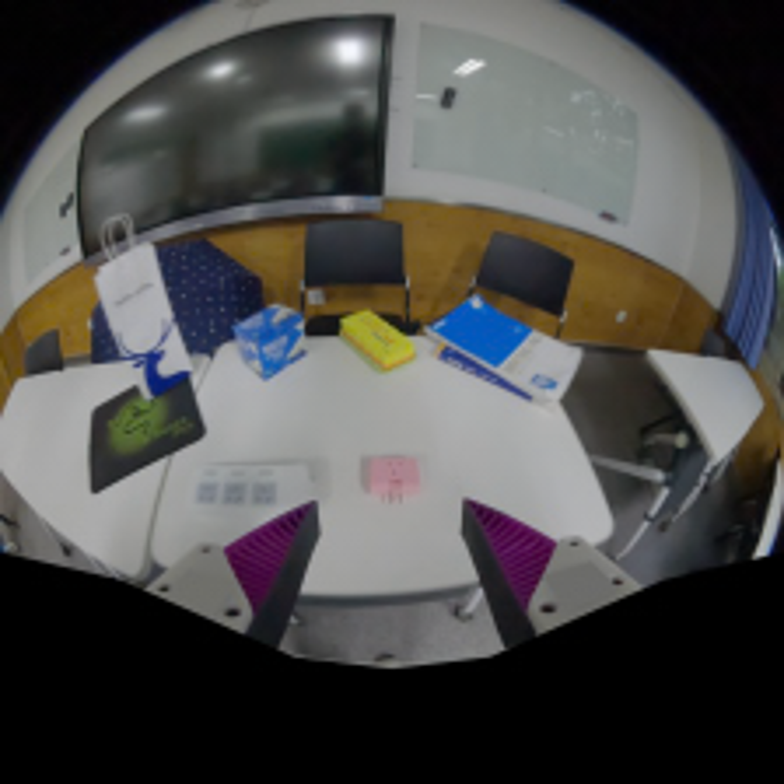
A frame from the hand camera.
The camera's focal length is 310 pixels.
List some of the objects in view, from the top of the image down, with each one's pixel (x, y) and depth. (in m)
black chair: [337, 253], 1.186 m
black chair: [526, 271], 1.235 m
blue book: [474, 327], 0.660 m
blue tissue box: [271, 341], 0.502 m
yellow box: [379, 341], 0.579 m
blue book: [456, 358], 0.600 m
pink power adapter: [390, 481], 0.389 m
white power strip: [239, 488], 0.353 m

